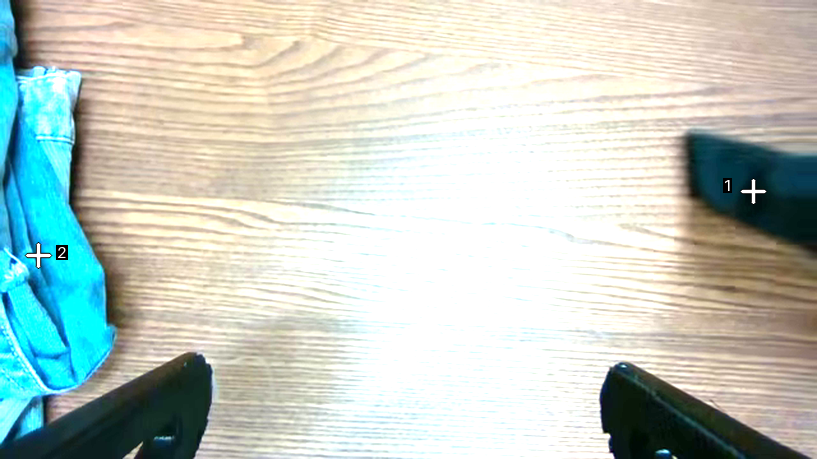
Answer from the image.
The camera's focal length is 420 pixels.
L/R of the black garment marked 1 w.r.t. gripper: Right.
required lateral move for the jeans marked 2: Left.
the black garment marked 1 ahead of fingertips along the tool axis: 20 centimetres.
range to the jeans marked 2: 21 centimetres.
